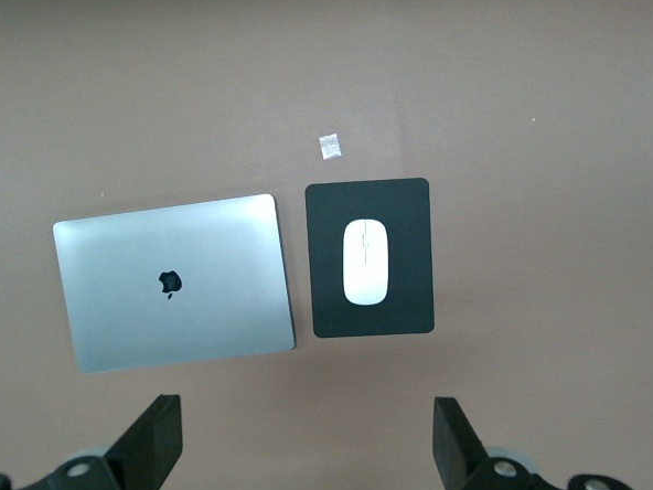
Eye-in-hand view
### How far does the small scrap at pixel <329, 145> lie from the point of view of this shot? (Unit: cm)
55.7cm.

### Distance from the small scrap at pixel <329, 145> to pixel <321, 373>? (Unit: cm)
30.7cm.

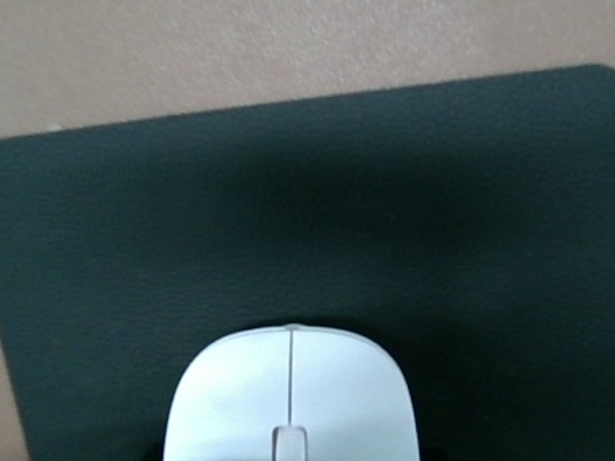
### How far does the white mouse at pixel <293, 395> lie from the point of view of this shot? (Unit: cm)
14.3cm.

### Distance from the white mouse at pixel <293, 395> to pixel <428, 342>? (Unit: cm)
3.6cm.

